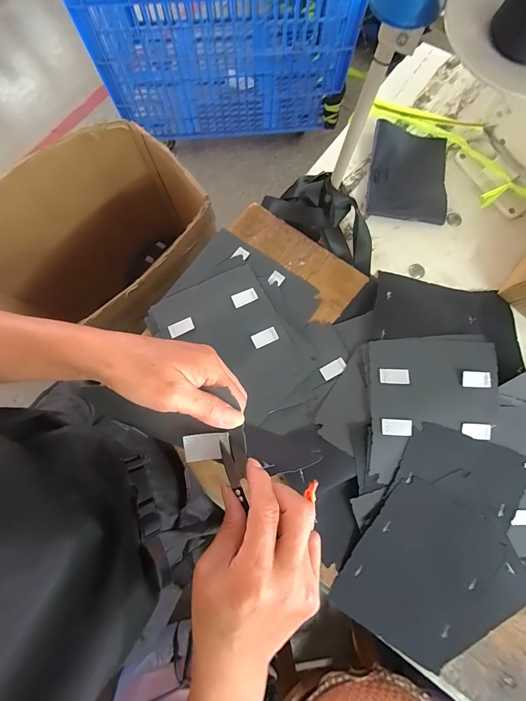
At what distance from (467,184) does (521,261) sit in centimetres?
15.7

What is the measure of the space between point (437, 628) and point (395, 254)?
0.53 m

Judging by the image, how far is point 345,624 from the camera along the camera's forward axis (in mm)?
1120

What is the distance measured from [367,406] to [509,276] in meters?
0.33

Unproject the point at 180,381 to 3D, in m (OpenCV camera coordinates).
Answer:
(-0.053, 0.020, 0.207)

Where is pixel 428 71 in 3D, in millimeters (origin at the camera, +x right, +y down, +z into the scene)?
(306, -514, 600)

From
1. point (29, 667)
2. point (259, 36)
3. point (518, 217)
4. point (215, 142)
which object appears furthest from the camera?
point (215, 142)

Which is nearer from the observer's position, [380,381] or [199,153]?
[380,381]

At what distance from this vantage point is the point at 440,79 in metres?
0.60

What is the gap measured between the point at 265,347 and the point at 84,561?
1.043ft

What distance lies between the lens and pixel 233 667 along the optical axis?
0.614 feet

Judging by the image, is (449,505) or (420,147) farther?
(420,147)

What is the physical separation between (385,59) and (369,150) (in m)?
0.29

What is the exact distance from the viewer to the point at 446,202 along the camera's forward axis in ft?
1.78

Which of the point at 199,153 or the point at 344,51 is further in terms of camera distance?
the point at 199,153

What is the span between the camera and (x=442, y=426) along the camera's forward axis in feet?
1.40

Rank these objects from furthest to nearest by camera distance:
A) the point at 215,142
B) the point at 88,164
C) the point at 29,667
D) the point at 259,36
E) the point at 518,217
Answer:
1. the point at 215,142
2. the point at 259,36
3. the point at 88,164
4. the point at 518,217
5. the point at 29,667

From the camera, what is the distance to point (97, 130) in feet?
2.54

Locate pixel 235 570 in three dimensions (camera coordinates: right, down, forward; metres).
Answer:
(-0.016, 0.126, 0.186)

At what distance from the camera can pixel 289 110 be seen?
1.29 m

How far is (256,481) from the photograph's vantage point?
0.21m

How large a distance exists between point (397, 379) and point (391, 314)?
3.98 inches

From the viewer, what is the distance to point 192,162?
1532 mm
